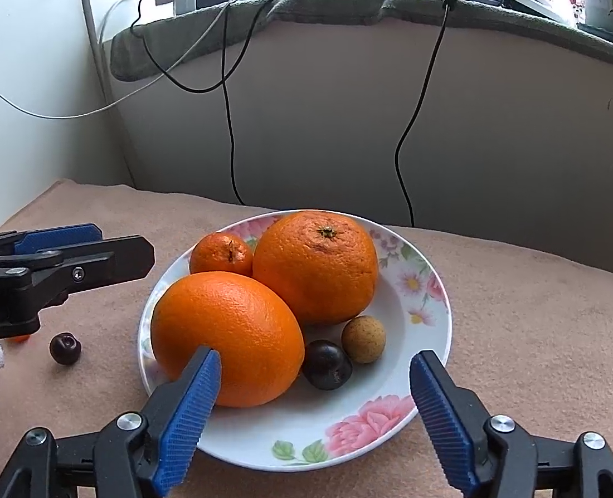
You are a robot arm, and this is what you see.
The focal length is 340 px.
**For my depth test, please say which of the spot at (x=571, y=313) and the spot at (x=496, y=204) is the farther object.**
The spot at (x=496, y=204)

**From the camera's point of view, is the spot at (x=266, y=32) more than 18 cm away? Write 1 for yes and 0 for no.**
1

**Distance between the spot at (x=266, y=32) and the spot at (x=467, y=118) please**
Approximately 24.3 cm

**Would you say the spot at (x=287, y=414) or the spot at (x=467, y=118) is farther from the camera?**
The spot at (x=467, y=118)

